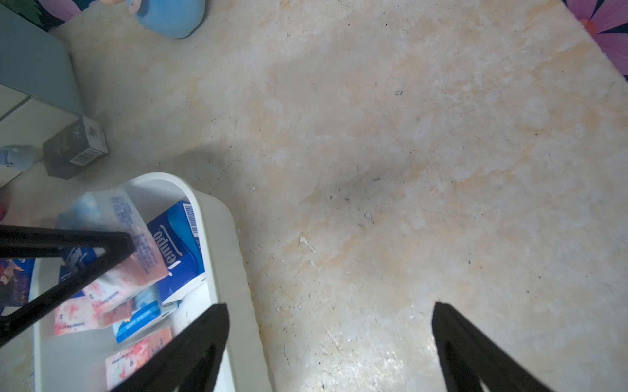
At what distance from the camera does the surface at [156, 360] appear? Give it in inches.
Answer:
Approx. 2.5 inches.
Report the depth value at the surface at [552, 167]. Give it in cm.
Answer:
Approx. 18.6 centimetres.
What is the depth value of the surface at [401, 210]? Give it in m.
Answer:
Approx. 0.204 metres.
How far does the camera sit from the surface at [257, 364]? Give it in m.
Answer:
Approx. 0.181 metres.
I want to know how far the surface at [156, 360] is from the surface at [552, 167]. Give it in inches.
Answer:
Approx. 11.1 inches.
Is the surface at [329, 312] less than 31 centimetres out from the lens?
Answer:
Yes.
